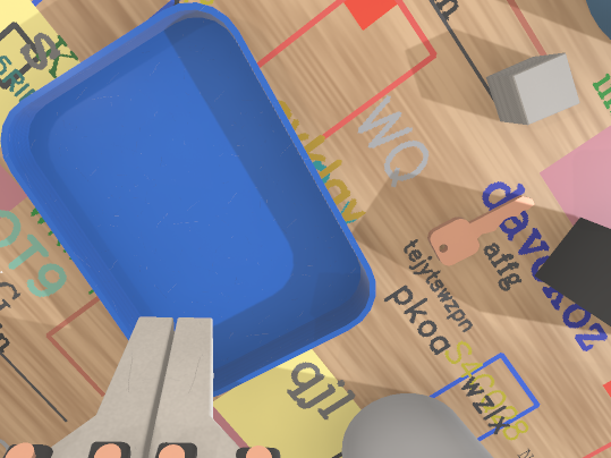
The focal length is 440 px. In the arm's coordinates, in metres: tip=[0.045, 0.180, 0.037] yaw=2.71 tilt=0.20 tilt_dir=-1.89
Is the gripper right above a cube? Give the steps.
Cube: at (533, 88)
Spot straight below the gripper: (209, 241)
Error right in the image ≈ 0.124 m
Error up in the image ≈ 0.069 m
Image right, in the arm's axes = (cos(yaw), sin(yaw)) = (cos(2.71), sin(2.71)) = (-0.908, 0.418)
Image up, in the arm's axes = (-sin(yaw), cos(yaw)) = (-0.418, -0.908)
Move = error right * image right + error up * image up = 0.124 * (-0.908, 0.418) + 0.069 * (-0.418, -0.908) = (-0.141, -0.011) m
Target = tip + move = (0.045, 0.180) + (-0.141, -0.011) = (-0.096, 0.169) m
Length of the move = sqrt((-0.141)^2 + (-0.011)^2) = 0.141 m
Lined up (within 0.02 m)? 0.141 >= 0.02, so no
